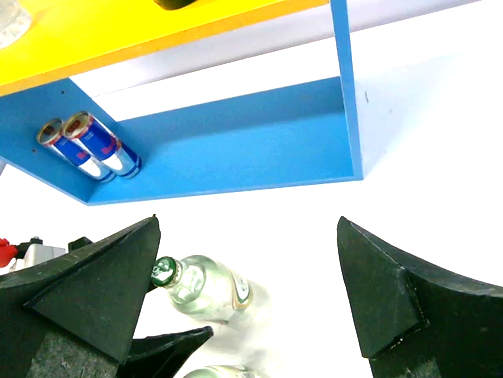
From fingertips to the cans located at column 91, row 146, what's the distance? 43.4 centimetres.
